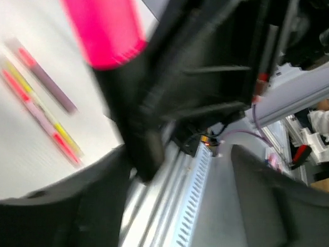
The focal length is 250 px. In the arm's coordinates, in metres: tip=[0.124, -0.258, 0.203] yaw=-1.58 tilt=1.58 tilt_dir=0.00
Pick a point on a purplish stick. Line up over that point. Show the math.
Purplish stick: at (45, 82)
Where the gripper would land: (44, 223)
Error right in the picture ≈ -0.065 m
Error up in the picture ≈ 0.163 m
Picture right, in the arm's axes = (cos(yaw), sin(yaw)) = (cos(-1.58), sin(-1.58)) = (-0.009, -1.000)
Picture up, in the arm's axes = (-sin(yaw), cos(yaw)) = (1.000, -0.009)
Move = error right × picture right + error up × picture up = -0.065 × (-0.009, -1.000) + 0.163 × (1.000, -0.009) = (0.164, 0.064) m
New position = tip + move = (0.124, -0.258) + (0.164, 0.064) = (0.288, -0.194) m
Length of the move = √(0.164² + 0.064²) = 0.176 m
Already lined up (within 0.02 m)? 0.176 ≥ 0.02, so no
